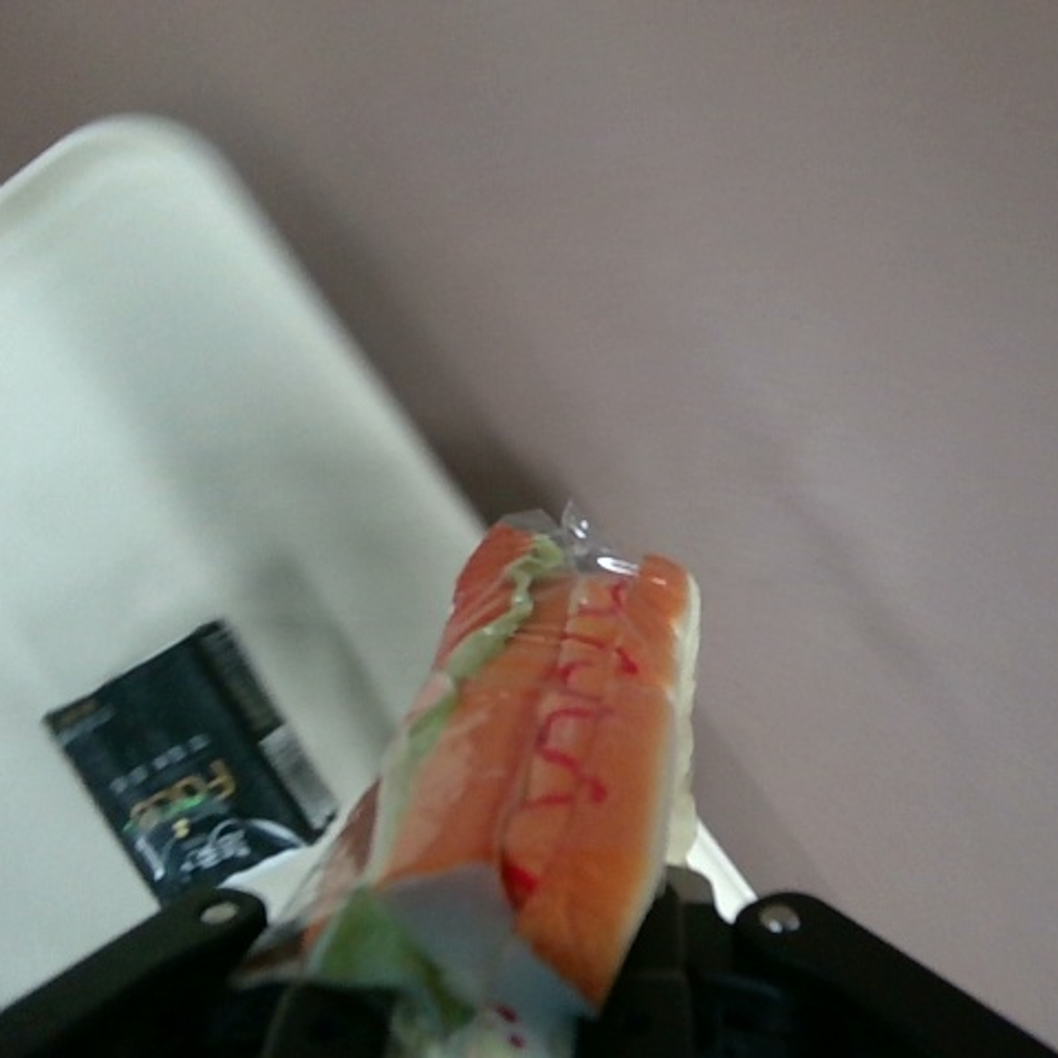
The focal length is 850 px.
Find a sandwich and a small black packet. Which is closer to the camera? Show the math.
Sandwich: pixel (563, 726), depth ≈ 11.6 cm
Small black packet: pixel (177, 772), depth ≈ 24.7 cm
Compare the depths: 11.6 < 24.7
Closer to the camera: sandwich
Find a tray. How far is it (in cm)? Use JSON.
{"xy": [111, 439], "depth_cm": 27.2}
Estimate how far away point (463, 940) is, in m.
0.091
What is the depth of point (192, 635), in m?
0.251
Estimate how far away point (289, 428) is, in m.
0.271
